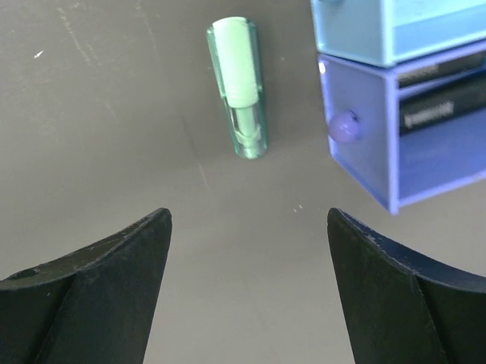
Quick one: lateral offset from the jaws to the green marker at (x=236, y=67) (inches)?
Left: 0.3 inches
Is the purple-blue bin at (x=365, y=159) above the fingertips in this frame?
Yes
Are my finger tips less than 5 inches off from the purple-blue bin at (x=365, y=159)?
Yes
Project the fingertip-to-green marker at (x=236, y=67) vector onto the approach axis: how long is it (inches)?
Approximately 3.2 inches
